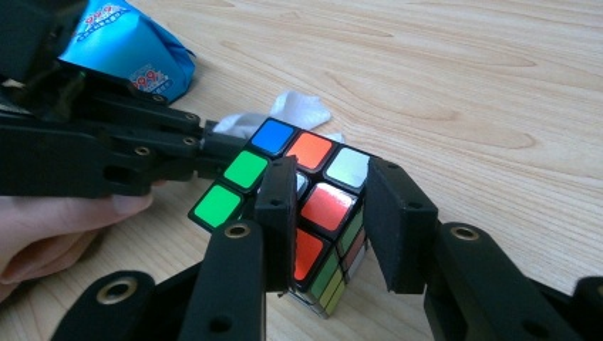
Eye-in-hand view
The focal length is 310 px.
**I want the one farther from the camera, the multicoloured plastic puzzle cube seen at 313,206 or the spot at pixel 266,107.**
Farther: the spot at pixel 266,107

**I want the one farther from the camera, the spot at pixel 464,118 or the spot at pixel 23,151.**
Farther: the spot at pixel 464,118

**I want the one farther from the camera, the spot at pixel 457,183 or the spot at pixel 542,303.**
Farther: the spot at pixel 457,183

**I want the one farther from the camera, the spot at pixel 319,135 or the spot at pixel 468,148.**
Farther: the spot at pixel 468,148

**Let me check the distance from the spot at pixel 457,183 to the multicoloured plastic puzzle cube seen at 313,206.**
Estimated: 4.1 inches.

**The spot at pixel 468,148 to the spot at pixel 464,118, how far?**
I get 0.9 inches.

